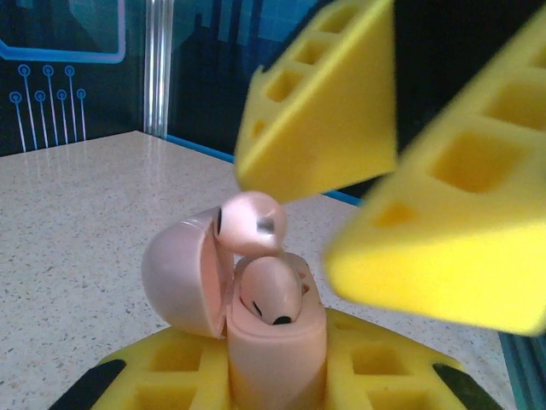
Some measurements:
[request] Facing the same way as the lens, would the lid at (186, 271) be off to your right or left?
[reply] left
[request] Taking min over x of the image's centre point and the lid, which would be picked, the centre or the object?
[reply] the object
